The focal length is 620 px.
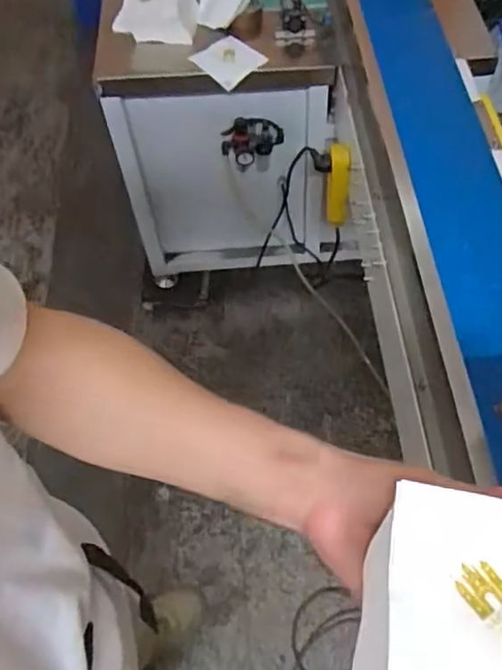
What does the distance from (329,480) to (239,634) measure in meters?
1.12

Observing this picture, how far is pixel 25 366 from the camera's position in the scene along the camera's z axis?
43.5 cm

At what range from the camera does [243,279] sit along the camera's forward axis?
1753mm

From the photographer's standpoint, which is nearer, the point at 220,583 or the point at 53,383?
the point at 53,383

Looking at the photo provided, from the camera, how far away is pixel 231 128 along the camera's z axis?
4.532 feet

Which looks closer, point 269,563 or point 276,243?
point 269,563

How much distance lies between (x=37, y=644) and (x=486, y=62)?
1201 mm

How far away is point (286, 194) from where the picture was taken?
4.980 feet

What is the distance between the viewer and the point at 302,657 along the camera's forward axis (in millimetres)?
1333

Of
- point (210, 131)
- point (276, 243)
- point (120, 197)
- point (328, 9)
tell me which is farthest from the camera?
point (120, 197)

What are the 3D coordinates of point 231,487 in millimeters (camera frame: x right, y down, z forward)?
(-13, 101, 419)

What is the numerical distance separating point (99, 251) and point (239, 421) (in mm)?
1939

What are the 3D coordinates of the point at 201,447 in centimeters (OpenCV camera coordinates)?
(-3.3, 7.6, 42.5)

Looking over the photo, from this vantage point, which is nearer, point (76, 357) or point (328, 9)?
point (76, 357)

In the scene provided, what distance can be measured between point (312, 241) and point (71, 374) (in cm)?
127.9

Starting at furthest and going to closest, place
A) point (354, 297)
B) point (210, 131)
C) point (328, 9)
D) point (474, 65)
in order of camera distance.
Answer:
point (354, 297) > point (210, 131) > point (328, 9) > point (474, 65)

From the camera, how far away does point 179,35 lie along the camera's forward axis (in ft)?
3.95

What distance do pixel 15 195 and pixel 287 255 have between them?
1.08 metres

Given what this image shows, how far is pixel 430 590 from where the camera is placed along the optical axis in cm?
30.4

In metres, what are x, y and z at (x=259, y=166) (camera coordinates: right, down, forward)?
(0.021, -0.404, 1.462)

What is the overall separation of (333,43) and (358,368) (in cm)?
74.8

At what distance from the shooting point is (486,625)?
289mm

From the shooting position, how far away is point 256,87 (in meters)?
1.26
